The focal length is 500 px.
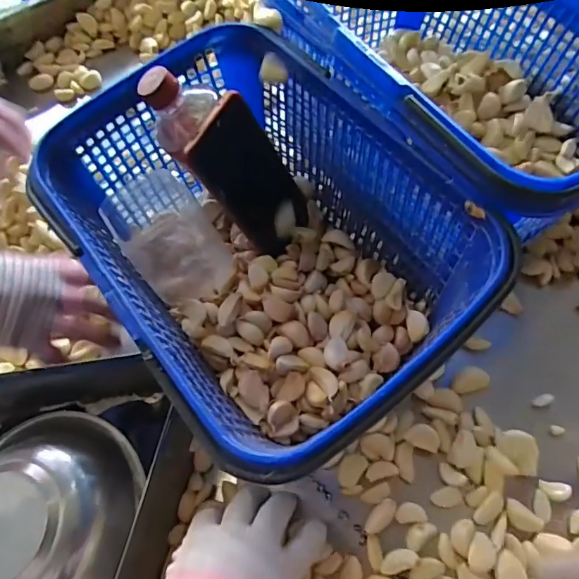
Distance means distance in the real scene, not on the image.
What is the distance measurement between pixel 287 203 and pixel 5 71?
520 mm

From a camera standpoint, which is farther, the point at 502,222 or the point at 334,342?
the point at 334,342

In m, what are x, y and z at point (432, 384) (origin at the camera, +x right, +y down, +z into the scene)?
(0.129, 0.086, 0.447)

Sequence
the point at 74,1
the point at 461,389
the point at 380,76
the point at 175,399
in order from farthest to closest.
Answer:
the point at 74,1 > the point at 461,389 > the point at 380,76 > the point at 175,399

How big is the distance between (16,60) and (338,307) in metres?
0.61

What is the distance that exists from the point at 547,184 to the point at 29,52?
2.379 feet

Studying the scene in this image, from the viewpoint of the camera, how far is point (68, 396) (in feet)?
1.58

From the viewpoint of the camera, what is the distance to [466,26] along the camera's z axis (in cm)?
52.4

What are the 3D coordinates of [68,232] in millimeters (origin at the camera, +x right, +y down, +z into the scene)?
(-156, -41, 350)

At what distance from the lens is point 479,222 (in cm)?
33.2

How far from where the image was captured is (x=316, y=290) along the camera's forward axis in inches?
18.31

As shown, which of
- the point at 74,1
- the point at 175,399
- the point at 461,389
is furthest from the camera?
the point at 74,1

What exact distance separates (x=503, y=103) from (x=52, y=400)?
0.53 metres

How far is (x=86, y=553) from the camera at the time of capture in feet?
1.27

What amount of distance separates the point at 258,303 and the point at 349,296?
9.1cm

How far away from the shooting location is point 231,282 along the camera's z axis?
45.2 centimetres

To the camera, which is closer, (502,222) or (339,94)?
(502,222)

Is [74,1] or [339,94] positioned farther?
[74,1]

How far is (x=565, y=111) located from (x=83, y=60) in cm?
63.2

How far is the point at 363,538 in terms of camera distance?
1.328 feet

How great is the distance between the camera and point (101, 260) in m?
0.35

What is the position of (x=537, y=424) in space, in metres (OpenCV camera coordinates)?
(0.224, 0.122, 0.446)

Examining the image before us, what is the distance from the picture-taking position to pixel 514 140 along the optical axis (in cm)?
47.4
